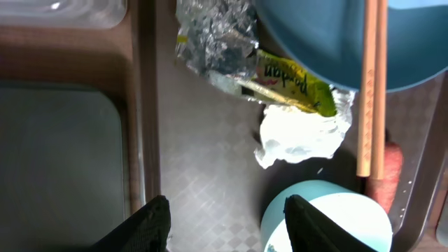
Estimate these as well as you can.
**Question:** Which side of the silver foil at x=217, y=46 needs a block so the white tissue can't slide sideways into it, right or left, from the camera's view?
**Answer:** right

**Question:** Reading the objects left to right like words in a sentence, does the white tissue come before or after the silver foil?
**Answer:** after

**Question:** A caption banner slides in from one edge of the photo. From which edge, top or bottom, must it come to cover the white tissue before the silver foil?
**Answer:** bottom

